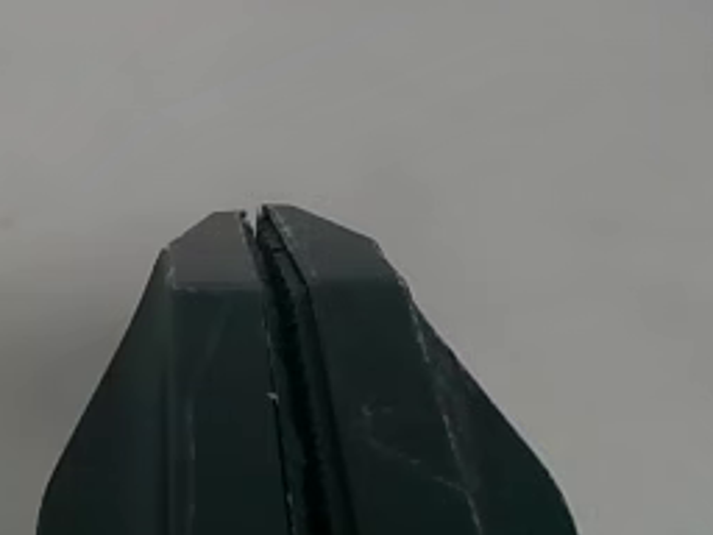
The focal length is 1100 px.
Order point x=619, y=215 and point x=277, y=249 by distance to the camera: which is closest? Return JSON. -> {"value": "point x=277, y=249"}
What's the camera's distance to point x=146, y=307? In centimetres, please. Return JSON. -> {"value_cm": 8}
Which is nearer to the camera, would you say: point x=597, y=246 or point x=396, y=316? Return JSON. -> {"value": "point x=396, y=316"}
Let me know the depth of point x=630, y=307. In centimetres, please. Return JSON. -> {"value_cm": 16}
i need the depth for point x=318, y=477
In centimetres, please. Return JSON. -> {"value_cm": 7}
